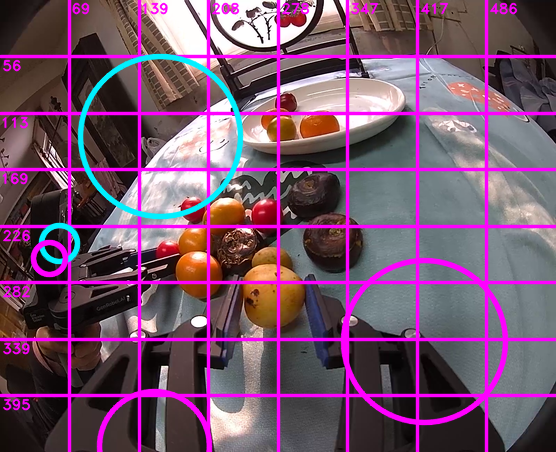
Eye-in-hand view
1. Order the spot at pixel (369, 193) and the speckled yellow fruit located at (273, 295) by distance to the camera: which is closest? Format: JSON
{"answer": "speckled yellow fruit located at (273, 295)"}
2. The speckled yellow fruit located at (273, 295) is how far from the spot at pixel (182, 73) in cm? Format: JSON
{"answer_cm": 136.1}
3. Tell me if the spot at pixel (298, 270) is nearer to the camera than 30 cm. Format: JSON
{"answer": true}
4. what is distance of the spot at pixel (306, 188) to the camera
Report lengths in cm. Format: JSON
{"answer_cm": 17.9}
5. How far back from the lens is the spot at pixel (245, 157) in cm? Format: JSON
{"answer_cm": 29.8}
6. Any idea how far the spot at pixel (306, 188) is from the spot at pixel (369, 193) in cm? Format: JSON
{"answer_cm": 5.5}
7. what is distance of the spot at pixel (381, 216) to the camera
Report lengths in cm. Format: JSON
{"answer_cm": 15.0}
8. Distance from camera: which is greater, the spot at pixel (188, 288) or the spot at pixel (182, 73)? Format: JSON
{"answer": "spot at pixel (182, 73)"}
